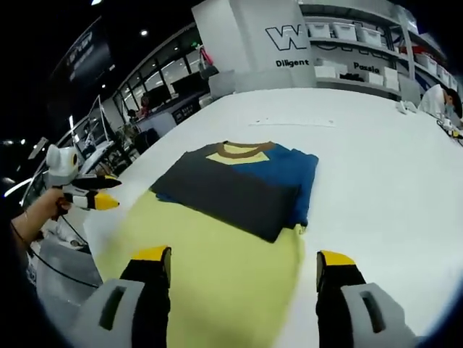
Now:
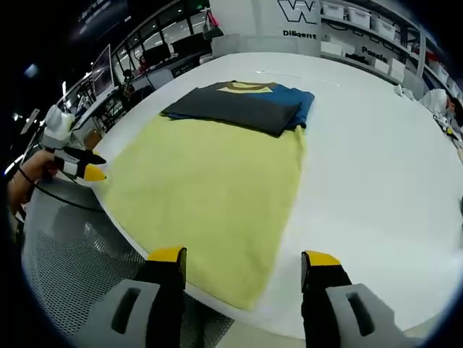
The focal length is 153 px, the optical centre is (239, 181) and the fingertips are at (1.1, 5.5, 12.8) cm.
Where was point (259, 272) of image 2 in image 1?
out of view
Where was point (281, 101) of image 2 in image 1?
[278, 178]
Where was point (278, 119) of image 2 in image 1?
[273, 216]
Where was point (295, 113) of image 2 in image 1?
[294, 202]
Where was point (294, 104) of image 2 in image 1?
[294, 186]
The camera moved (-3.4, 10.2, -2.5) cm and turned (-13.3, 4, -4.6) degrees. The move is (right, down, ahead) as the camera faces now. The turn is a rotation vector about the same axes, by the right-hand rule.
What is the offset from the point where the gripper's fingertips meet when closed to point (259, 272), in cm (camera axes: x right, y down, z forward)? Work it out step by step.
In image 1: out of view, so can't triangulate
Depth by eye ≈ 11.9 cm
Right of the camera ≈ 1.8 cm
Down from the camera ≈ 8.2 cm
From the fingertips = (right, down, depth) - fingertips = (1.8, 8.2, 11.9) - (1.1, 5.5, 12.8) = (0.7, 2.7, -0.9) cm
Between the fingers? no
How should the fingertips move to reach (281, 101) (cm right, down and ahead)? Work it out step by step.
In image 1: (278, 178)
Lens distortion: too large to triangulate
Depth by eye ≈ 26.8 cm
Right of the camera ≈ 8.5 cm
Down from the camera ≈ -16.0 cm
From the fingertips = (right, down, depth) - fingertips = (8.5, -16.0, 26.8) - (1.1, 5.5, 12.8) = (7.4, -21.5, 14.0) cm
Between the fingers? no
